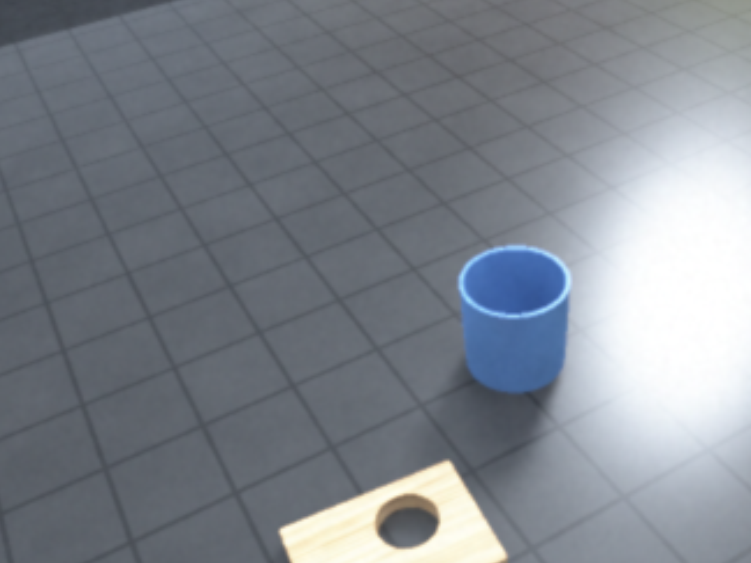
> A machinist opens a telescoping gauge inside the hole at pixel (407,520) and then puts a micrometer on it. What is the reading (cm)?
3.1
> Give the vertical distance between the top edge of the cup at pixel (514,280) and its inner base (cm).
5.0
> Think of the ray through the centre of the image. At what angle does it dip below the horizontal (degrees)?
39
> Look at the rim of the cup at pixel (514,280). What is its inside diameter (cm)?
5.3
